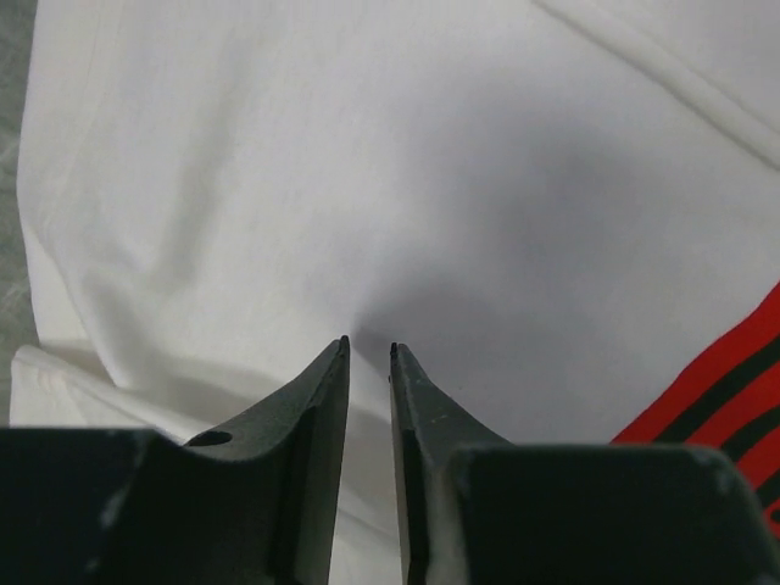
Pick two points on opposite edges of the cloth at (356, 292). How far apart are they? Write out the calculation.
Real size ≈ 24.5 cm
Edges: (32, 292), (767, 292)
Apparent size = 767 − 32 = 735 px
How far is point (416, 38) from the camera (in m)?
0.125
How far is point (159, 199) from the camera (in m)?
0.156
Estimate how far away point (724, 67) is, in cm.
11.6
